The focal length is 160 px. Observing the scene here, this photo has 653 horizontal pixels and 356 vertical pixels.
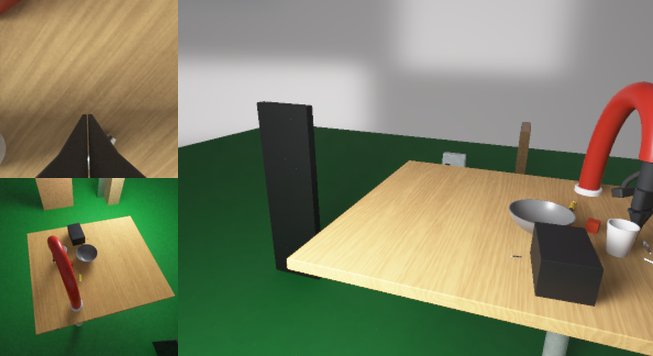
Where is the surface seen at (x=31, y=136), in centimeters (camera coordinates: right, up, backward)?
(-4.4, -3.7, -12.3)

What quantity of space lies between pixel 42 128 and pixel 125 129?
0.064 m

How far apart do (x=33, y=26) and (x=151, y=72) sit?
0.273 feet

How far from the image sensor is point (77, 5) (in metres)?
0.097

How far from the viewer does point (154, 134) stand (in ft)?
0.413

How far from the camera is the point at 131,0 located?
9.8cm

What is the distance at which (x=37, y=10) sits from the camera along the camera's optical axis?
9.8 cm

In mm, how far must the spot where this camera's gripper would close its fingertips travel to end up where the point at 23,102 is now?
47

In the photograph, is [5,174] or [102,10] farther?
[5,174]

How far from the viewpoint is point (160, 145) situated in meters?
0.129

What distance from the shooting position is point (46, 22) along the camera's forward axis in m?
0.100

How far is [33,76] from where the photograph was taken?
10.9cm

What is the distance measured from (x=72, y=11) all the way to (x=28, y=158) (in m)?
0.114

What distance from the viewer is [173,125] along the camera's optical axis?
0.124 m

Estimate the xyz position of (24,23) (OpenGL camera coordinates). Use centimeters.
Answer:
(-4.0, 4.0, -10.0)

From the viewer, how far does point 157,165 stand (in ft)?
0.443

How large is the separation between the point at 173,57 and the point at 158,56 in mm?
10

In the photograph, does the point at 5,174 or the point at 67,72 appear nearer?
the point at 67,72

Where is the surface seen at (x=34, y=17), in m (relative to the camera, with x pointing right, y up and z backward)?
(-0.034, 0.044, -0.099)

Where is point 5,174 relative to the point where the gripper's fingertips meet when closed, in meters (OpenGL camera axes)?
(-0.068, -0.050, -0.023)

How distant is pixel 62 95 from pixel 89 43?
0.040 meters

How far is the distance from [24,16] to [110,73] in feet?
0.212

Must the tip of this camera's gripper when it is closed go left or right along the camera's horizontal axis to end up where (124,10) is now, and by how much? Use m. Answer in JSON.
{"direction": "right", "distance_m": 0.023}

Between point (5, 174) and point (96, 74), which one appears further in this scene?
point (5, 174)

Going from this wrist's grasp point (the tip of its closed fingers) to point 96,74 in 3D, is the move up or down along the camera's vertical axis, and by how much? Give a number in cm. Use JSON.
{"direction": "up", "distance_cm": 3.1}
